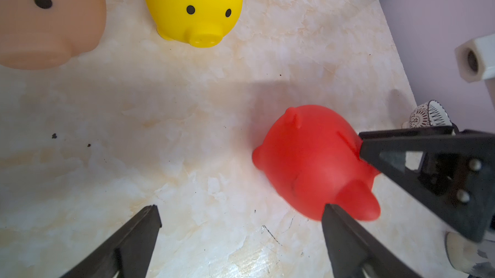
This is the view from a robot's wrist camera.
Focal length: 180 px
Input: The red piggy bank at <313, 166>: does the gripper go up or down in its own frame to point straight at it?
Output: down
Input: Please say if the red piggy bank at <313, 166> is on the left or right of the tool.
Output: right
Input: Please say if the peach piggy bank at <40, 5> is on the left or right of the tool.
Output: left
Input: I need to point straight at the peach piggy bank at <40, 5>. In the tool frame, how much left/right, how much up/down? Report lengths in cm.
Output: left 11.6 cm; up 9.2 cm
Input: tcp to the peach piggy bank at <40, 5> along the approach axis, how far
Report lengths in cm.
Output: around 6.0 cm
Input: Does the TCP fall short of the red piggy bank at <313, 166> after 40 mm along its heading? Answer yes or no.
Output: yes
